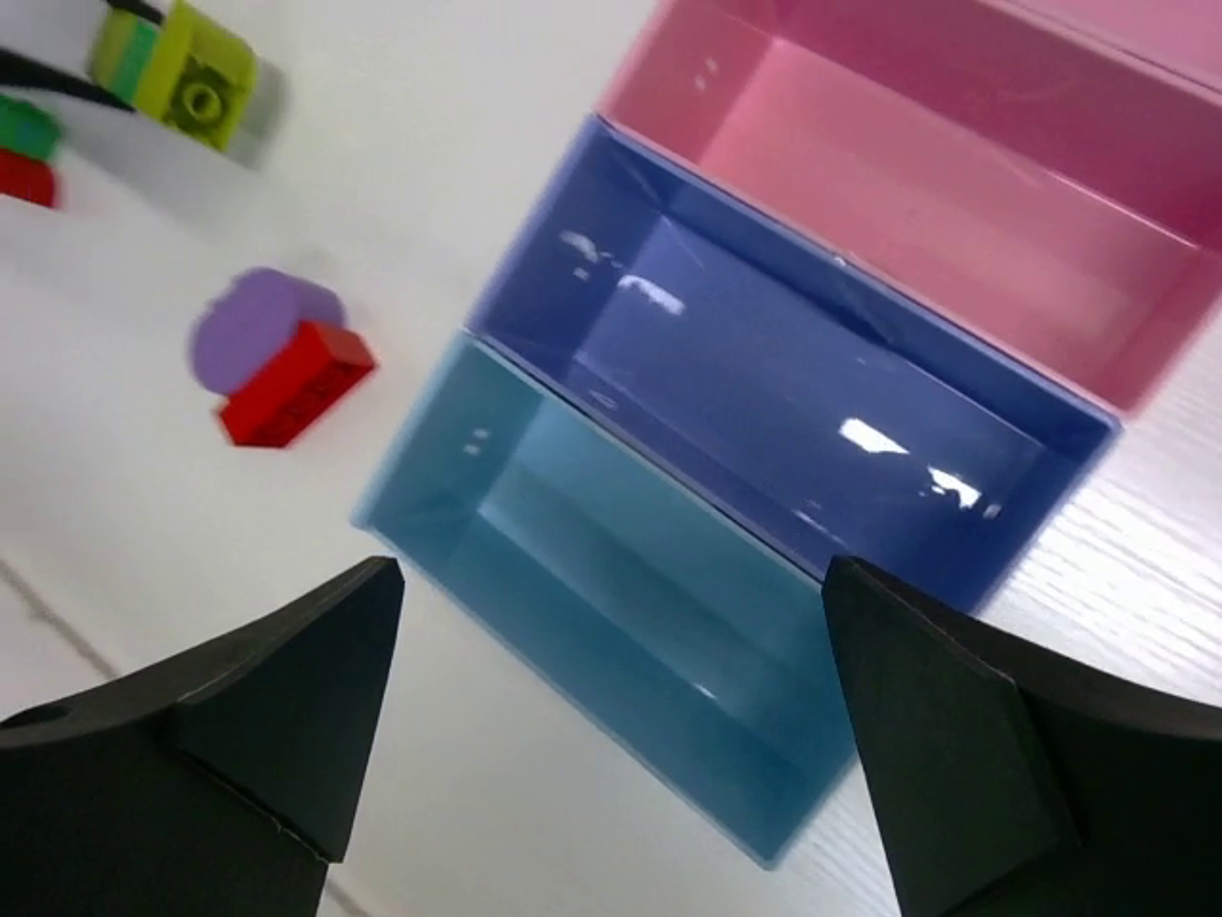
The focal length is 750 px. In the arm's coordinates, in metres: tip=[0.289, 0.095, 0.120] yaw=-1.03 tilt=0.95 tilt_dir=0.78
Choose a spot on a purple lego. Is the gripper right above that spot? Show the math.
Purple lego: pixel (249, 325)
Where the gripper would land: (729, 544)
Offset right in the picture ≈ -0.198 m
Offset up in the picture ≈ 0.091 m
Picture right, in the arm's axes = (cos(yaw), sin(yaw)) = (cos(-1.03), sin(-1.03)) = (0.515, -0.857)
Picture up, in the arm's axes = (-sin(yaw), cos(yaw)) = (0.857, 0.515)
Move = offset right × picture right + offset up × picture up = -0.198 × (0.515, -0.857) + 0.091 × (0.857, 0.515) = (-0.024, 0.217) m
Target = tip + move = (0.289, 0.095) + (-0.024, 0.217) = (0.265, 0.312) m
Length of the move = √((-0.024)² + 0.217²) = 0.218 m
Lined up (within 0.02 m)? 0.218 ≥ 0.02, so no
